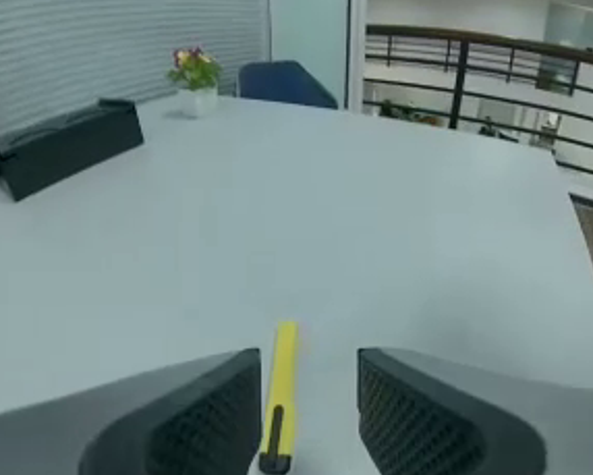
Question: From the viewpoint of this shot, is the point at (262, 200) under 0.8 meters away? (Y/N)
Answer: Y

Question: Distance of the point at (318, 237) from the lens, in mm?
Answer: approximately 288 millimeters

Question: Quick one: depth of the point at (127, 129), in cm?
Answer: approximately 47.5 centimeters

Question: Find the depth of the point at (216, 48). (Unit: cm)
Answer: approximately 93.6 centimeters

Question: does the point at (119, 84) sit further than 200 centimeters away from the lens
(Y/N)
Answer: N

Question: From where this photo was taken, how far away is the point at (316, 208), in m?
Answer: approximately 0.328 meters

